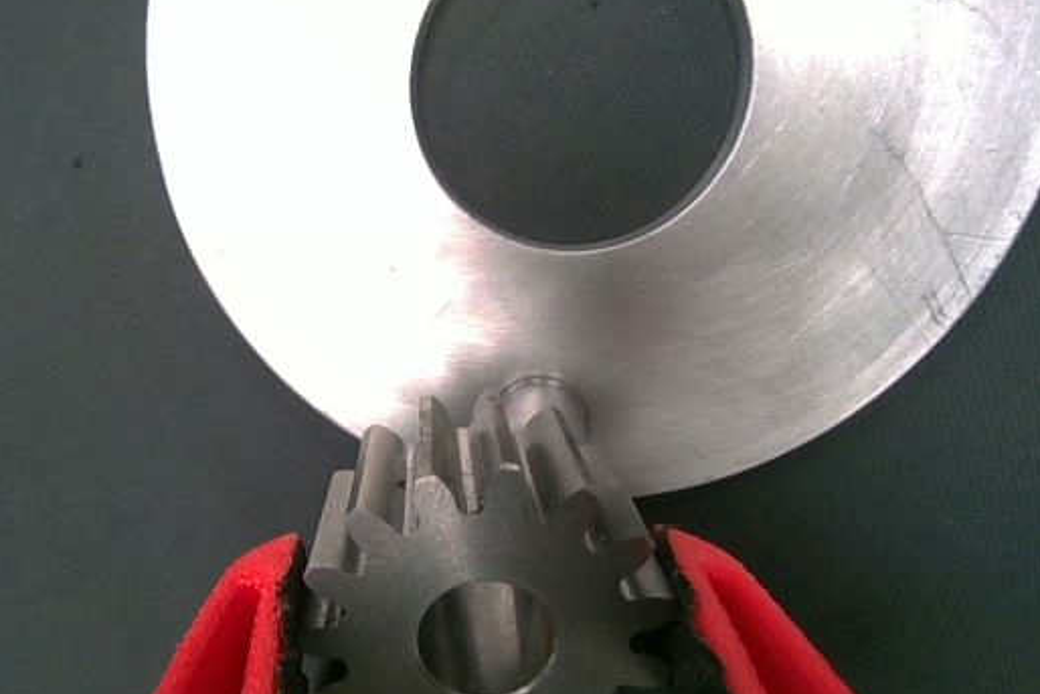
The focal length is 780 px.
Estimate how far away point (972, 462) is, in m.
0.13
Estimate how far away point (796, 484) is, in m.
0.14
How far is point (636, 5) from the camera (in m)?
0.12
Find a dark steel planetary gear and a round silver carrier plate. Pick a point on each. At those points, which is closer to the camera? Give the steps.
Dark steel planetary gear: pixel (480, 636), depth ~ 9.2 cm
Round silver carrier plate: pixel (340, 241), depth ~ 13.2 cm
Depths: 9.2 < 13.2
Closer: dark steel planetary gear
